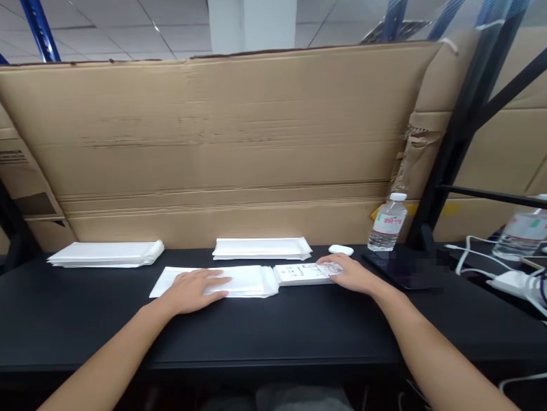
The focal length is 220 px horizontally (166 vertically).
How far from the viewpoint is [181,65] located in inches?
17.77

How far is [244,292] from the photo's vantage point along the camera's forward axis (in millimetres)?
410

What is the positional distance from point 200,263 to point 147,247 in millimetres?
154

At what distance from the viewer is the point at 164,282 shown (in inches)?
16.41

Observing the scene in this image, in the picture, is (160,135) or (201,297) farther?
(160,135)

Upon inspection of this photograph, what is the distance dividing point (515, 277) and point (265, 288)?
0.518 meters

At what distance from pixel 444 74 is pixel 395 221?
0.418 m

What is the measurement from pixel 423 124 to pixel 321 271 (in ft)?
1.646

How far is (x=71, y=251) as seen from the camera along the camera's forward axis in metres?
0.485

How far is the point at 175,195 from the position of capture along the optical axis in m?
0.567

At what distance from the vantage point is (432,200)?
65.4cm

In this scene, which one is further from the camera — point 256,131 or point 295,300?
point 256,131

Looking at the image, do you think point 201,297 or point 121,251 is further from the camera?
point 121,251

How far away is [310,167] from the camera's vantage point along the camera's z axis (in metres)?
0.601

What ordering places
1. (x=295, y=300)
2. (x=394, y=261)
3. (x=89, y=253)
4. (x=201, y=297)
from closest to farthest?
(x=201, y=297)
(x=295, y=300)
(x=89, y=253)
(x=394, y=261)

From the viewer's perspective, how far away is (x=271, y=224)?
63.7 cm

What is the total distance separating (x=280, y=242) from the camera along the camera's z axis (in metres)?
0.594

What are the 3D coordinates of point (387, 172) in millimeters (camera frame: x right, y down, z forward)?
(297, -113, 640)

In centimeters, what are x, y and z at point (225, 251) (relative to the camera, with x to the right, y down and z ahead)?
(-12.8, 16.0, 54.0)

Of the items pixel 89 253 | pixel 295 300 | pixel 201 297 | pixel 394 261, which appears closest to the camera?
pixel 201 297

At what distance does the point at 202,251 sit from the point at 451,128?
738 millimetres

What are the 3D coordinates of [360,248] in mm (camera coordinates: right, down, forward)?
(244, 167, 655)

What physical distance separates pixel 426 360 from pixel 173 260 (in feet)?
1.780
